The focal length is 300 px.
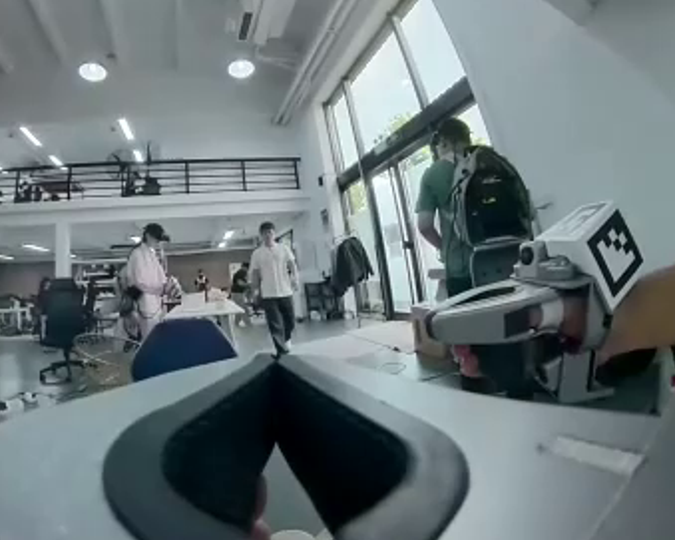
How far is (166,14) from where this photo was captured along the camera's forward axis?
3.648m

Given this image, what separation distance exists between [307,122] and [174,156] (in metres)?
3.133

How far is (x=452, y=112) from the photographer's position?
10.651ft

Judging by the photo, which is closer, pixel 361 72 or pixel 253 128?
pixel 361 72

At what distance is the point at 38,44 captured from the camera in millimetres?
2983

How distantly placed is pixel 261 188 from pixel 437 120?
4.121m

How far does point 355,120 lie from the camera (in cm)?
502.1

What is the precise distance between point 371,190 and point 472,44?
2.853 metres

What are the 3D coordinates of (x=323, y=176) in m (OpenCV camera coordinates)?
(-0.242, -1.877, 5.875)

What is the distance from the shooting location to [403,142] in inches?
157.67

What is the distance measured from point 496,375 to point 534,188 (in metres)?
2.688

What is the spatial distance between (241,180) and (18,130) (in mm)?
6151

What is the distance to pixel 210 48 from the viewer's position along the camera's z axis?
15.426ft

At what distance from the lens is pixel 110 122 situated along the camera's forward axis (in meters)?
5.235

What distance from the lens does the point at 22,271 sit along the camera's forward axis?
200.99 inches

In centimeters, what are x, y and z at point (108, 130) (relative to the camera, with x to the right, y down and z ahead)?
(-570.3, -338.2, 556.1)

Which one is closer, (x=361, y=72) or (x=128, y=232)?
(x=361, y=72)

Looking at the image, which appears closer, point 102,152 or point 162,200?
point 162,200

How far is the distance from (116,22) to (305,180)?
5207mm

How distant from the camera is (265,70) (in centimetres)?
565.9

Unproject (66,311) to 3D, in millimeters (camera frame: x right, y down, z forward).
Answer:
(-3082, 656, 2666)
